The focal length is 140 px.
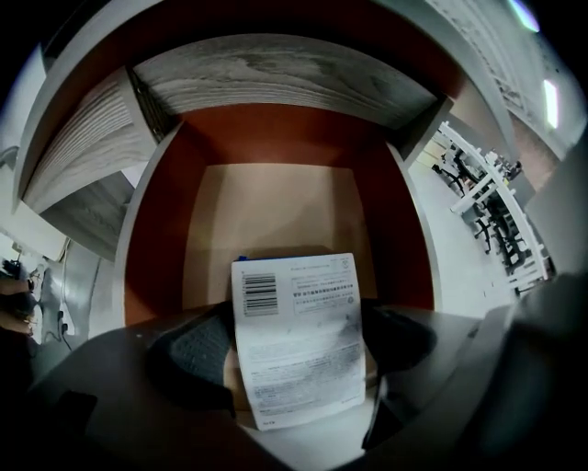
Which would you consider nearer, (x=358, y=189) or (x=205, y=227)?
(x=205, y=227)

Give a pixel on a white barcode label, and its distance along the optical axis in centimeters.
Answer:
(297, 340), 8.5 centimeters

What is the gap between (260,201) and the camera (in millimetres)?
138

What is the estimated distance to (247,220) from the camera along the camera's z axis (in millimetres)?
130

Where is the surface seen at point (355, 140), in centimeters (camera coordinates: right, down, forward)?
(6.4, -10.4, 12.9)

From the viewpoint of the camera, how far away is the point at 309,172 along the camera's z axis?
15.8 cm

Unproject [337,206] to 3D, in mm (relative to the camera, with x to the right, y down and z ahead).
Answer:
(45, -32, 148)

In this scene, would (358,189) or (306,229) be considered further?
(358,189)

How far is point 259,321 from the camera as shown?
0.283 feet

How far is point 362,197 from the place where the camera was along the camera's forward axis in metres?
0.153

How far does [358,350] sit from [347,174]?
191 mm

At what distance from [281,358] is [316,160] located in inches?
7.77

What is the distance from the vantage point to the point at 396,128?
0.105 m

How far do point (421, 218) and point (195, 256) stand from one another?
19.5cm

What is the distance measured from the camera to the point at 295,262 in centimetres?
10.0

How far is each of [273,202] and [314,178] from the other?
0.191 feet

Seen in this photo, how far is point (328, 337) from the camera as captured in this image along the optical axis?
0.293 ft

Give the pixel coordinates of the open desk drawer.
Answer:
[157, 230]
